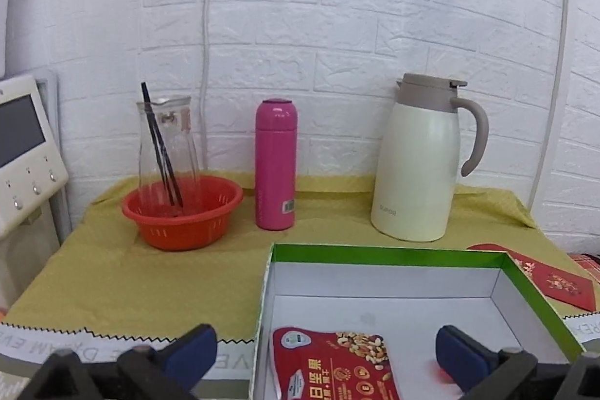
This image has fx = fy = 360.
<question>If the box near 394,294 is the target, which direction of camera turn would worsen the aim, left or right?</question>
<answer>left</answer>
<question>In top-left-origin pixel coordinates, is the y of the pink bottle near 275,116 minus the y of the dark red pouch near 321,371 negative or positive?</question>
<answer>negative</answer>
